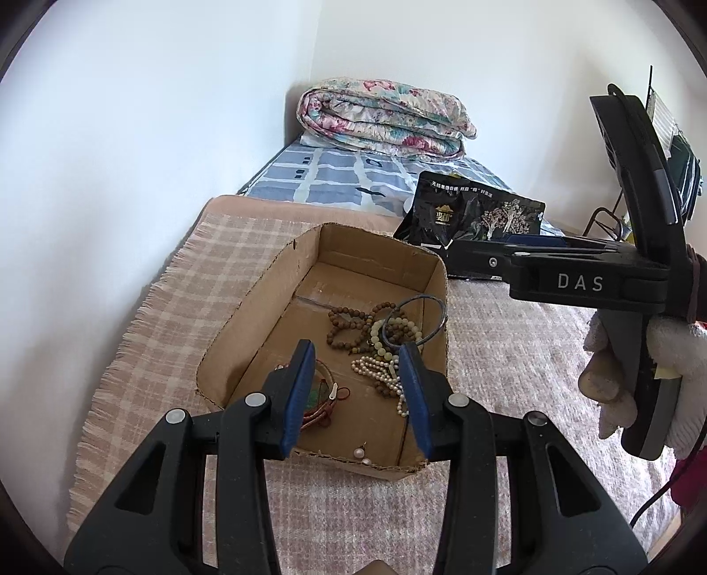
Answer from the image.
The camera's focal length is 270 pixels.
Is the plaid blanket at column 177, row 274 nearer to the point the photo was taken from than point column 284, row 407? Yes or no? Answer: no
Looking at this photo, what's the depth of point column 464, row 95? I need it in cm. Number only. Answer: 122.6
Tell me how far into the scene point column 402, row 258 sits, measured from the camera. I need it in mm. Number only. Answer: 347
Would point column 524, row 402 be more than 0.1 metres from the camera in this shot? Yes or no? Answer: yes
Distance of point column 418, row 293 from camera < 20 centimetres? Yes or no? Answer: no
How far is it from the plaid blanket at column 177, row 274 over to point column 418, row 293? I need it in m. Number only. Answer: 0.328
